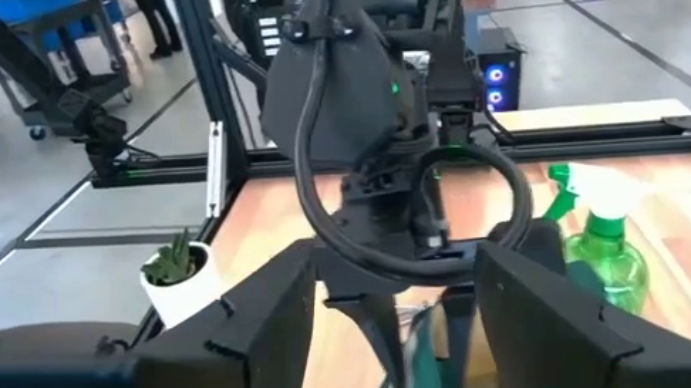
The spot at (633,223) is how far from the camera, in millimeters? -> It's roughly 543 millimeters from the lens.
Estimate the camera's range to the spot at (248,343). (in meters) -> Roughly 0.062 meters from the viewpoint.
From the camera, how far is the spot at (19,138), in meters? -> Close to 3.506 meters.
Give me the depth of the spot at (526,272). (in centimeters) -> 8.7 centimeters.
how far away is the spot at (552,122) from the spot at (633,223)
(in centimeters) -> I get 28.3 centimeters.
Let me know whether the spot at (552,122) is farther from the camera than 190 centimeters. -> No.
